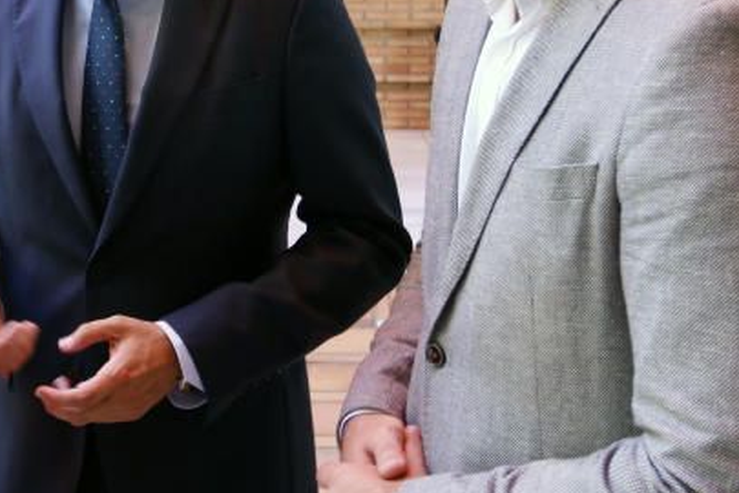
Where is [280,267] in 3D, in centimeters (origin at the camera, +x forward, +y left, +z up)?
(190, 12, -3)

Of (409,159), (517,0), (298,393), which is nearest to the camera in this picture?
(517,0)

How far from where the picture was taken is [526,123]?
4.06 feet

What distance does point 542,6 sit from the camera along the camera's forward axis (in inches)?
51.2

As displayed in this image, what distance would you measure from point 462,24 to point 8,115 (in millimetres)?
688

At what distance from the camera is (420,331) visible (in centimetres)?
162

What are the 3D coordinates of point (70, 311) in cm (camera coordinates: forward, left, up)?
(186, 41, -9)

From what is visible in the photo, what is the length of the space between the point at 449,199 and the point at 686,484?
1.38 feet

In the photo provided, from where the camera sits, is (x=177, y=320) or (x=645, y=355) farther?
(x=177, y=320)

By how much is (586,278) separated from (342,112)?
0.78 meters

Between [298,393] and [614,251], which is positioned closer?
[614,251]

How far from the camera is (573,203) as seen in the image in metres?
1.20

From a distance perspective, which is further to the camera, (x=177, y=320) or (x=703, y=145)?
(x=177, y=320)

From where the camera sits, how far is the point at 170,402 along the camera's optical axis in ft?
6.09

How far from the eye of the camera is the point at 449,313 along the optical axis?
1.35m

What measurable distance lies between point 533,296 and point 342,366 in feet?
13.2

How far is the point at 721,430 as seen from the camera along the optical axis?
3.71 ft

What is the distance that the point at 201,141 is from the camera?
183cm

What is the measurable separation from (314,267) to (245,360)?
180 millimetres

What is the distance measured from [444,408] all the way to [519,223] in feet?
0.77

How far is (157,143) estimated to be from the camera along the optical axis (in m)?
1.80

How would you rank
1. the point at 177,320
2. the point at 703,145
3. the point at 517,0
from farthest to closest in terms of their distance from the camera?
the point at 177,320
the point at 517,0
the point at 703,145

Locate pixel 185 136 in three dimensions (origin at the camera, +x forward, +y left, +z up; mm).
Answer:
(1824, 247, 148)
